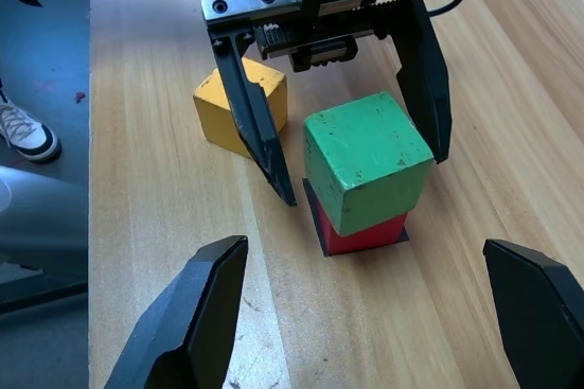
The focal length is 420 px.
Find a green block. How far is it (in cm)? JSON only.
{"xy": [369, 160], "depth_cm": 16.2}
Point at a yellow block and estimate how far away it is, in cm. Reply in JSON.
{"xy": [211, 100], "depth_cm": 22.9}
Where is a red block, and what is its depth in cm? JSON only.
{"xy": [383, 234], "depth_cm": 22.0}
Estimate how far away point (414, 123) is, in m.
0.209
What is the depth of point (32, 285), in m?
0.859
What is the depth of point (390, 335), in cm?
20.9
